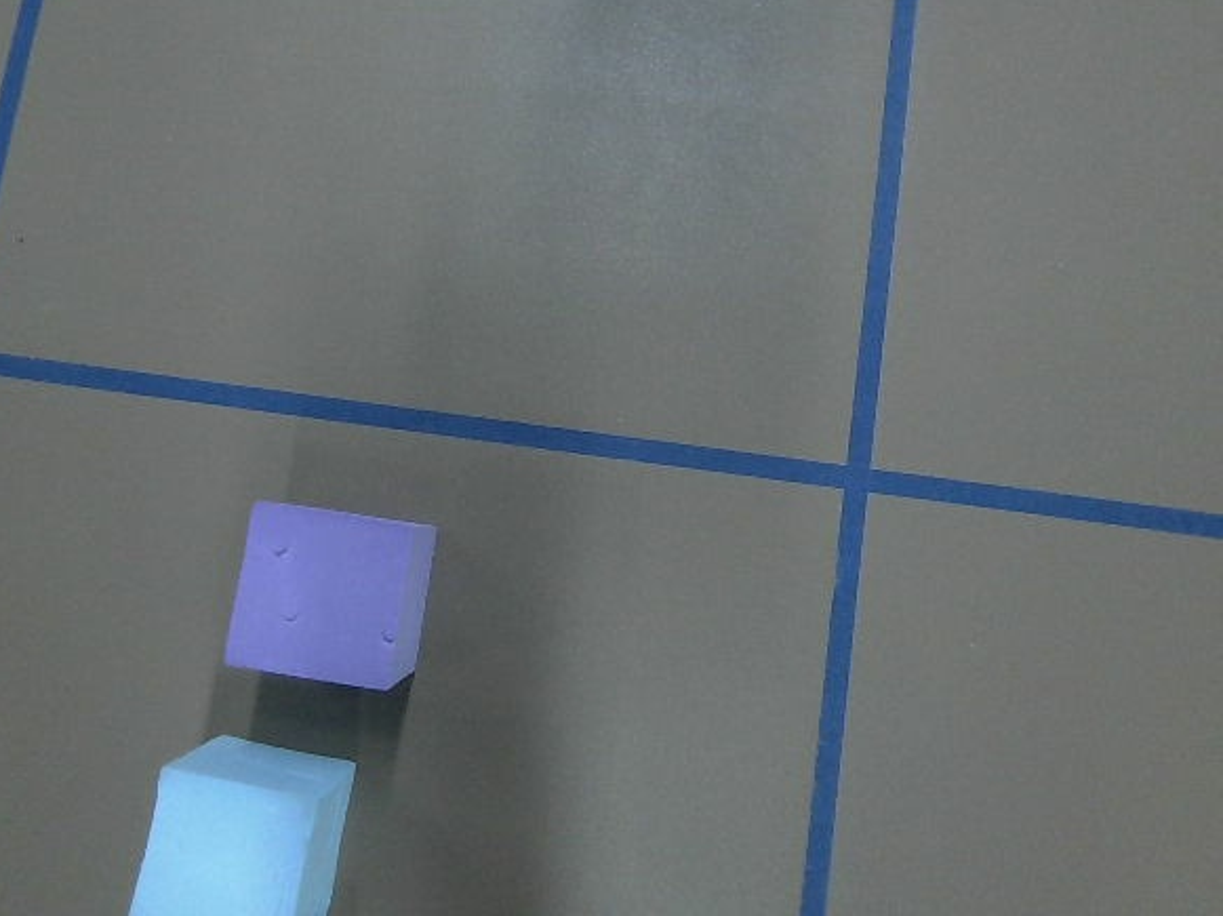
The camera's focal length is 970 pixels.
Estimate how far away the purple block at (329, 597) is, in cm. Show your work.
Actual size ≈ 6.1 cm
Edge pixels: (317, 681), (343, 513)
Size in pixels = √((343 - 317)² + (681 - 513)²) = 170 px
Depth = focal length · actual size / size in pixels = 970 · 6.1 / 170 = 34.8 cm
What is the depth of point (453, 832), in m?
0.398
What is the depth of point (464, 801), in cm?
39.9
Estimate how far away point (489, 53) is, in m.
0.441
